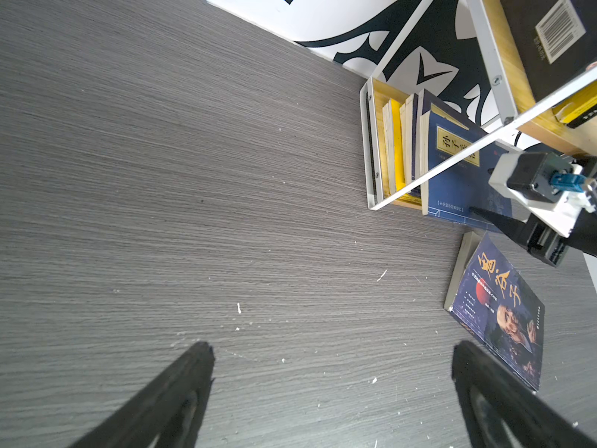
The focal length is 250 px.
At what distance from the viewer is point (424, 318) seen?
1.110ft

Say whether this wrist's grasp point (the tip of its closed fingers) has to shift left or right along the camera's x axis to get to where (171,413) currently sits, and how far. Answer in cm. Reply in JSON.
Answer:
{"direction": "left", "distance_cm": 5.0}

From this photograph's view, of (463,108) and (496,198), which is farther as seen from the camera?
(463,108)

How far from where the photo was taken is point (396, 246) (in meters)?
0.35

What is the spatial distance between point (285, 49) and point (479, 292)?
474 mm

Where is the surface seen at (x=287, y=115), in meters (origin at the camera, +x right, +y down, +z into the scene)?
(-0.014, -0.143, 0.352)

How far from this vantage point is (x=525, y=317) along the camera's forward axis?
1.284 feet

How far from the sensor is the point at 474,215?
31.1 cm

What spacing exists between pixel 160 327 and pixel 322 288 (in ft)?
0.52

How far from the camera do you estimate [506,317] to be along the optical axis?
0.38 m

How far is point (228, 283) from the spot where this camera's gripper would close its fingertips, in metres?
0.19

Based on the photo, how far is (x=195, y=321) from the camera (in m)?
0.25

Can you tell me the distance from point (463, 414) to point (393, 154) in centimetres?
30.1

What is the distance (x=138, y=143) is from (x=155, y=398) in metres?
0.26

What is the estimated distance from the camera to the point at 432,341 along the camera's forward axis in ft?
1.09

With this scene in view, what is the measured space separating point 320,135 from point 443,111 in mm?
181

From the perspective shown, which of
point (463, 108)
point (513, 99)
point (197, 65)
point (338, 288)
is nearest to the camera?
point (513, 99)

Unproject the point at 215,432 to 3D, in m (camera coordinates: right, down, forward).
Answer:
(-0.069, 0.167, 0.233)

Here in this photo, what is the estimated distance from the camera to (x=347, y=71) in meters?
0.43

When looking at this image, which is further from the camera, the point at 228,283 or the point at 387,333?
the point at 387,333

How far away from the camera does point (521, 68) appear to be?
0.648ft

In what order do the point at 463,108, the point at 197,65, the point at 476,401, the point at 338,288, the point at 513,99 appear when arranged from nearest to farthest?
the point at 476,401, the point at 513,99, the point at 338,288, the point at 197,65, the point at 463,108

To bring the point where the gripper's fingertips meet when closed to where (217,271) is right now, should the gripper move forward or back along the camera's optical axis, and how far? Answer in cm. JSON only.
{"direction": "forward", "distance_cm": 17.2}

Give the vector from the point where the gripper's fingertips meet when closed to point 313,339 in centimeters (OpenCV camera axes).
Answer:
(0.6, 6.9, 18.1)

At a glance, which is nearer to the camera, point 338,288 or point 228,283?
point 228,283

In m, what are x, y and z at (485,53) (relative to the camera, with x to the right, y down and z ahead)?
(0.165, -0.141, 0.195)

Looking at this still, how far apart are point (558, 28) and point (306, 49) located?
327 millimetres
